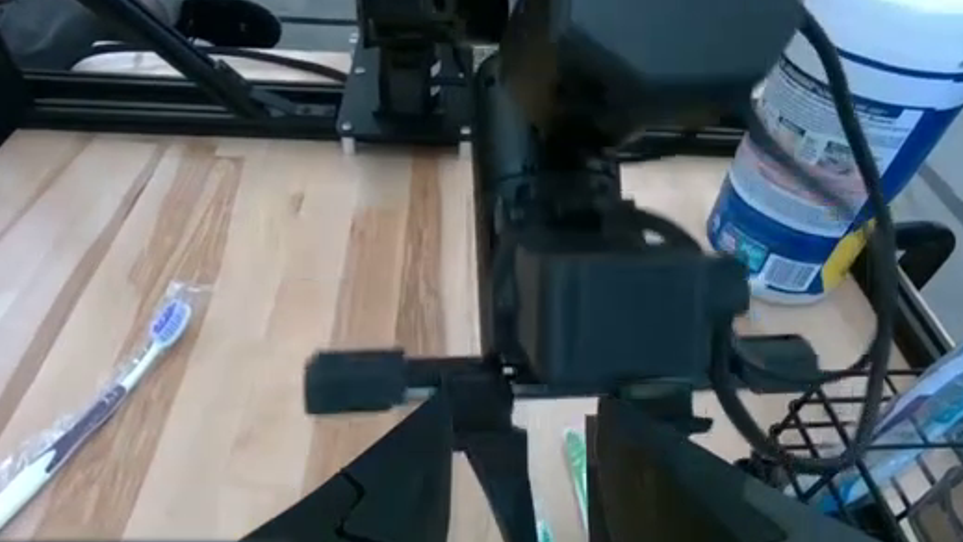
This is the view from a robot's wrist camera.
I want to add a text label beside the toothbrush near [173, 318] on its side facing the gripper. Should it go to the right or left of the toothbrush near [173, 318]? right
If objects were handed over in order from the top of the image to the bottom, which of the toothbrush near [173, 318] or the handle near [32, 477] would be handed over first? the toothbrush
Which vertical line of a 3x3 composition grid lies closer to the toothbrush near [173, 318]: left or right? left
